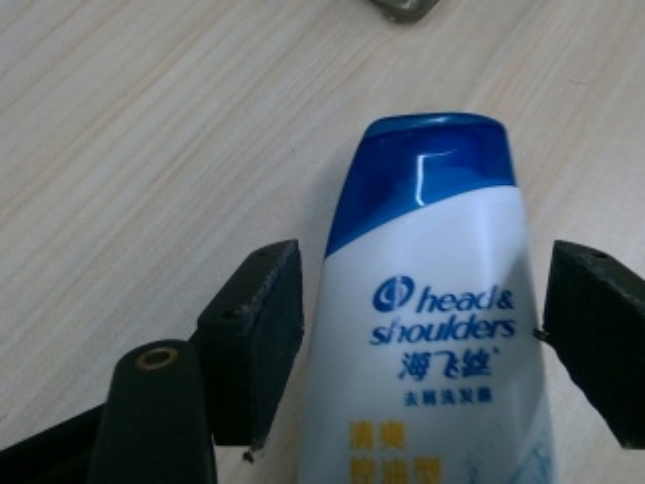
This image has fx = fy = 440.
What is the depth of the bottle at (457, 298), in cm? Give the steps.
Physical size ≈ 4.5 cm
Endpoints: (319, 298), (533, 298)
Apparent size = 533 - 319 = 214 px
Depth = focal length × physical size / apparent size = 440 × 4.5 / 214 = 9.3 cm
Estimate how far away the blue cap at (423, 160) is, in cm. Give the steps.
Physical size ≈ 4.5 cm
Endpoints: (344, 191), (502, 131)
Apparent size = √((502 - 344)² + (191 - 131)²) = 169 px
Depth = focal length × physical size / apparent size = 440 × 4.5 / 169 = 11.7 cm
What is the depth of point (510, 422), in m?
0.09
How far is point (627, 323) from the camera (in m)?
0.07
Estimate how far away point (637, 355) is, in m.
0.07
